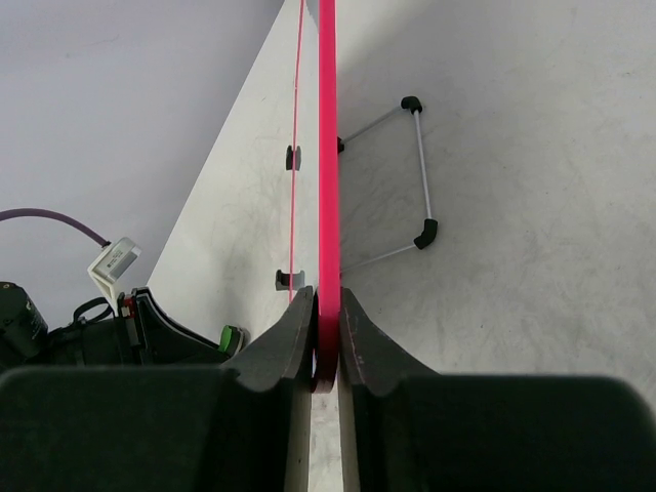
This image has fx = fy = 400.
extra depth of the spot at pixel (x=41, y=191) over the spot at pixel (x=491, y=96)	322 mm
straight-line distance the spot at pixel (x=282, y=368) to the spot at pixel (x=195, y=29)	744 mm
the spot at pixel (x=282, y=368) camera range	79 mm
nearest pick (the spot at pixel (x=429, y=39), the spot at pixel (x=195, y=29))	the spot at pixel (x=429, y=39)
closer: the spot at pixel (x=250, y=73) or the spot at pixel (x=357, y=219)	the spot at pixel (x=357, y=219)
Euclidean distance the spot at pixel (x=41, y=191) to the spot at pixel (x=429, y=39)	631 mm
